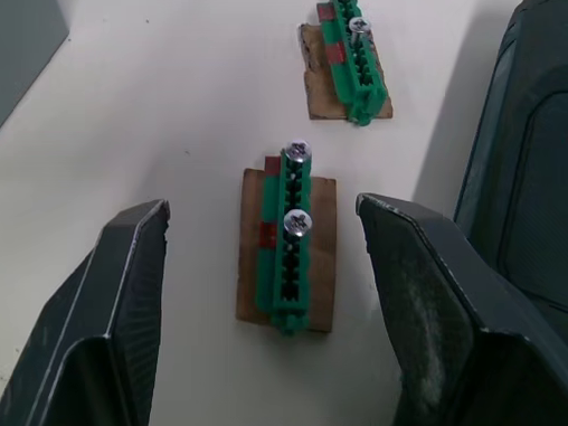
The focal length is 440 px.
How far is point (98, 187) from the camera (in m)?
0.128
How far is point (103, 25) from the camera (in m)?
0.154
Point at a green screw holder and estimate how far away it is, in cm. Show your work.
Location: (286, 223)
Opposite edges: (281, 332), (287, 148)
Span in pixels = sqrt((287 - 281)**2 + (332 - 148)**2) = 184 px
True span ~ 4.9 cm
Depth = focal length * true span / span in pixels = 440 * 4.9 / 184 = 11.7 cm
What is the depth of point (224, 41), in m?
0.152
